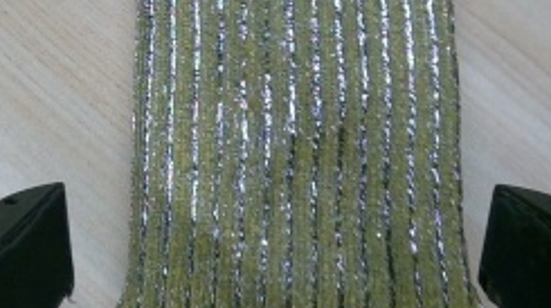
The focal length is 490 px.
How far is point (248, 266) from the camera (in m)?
0.135
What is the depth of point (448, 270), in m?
0.130
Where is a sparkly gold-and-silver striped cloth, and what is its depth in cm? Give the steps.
Position in the image: (297, 250)
Edge pixels: (136, 130), (457, 130)
Apparent size = 457 - 136 = 321 px
Physical size: about 9.2 cm
Depth = focal length * physical size / apparent size = 490 * 9.2 / 321 = 14.0 cm
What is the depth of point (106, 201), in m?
0.142
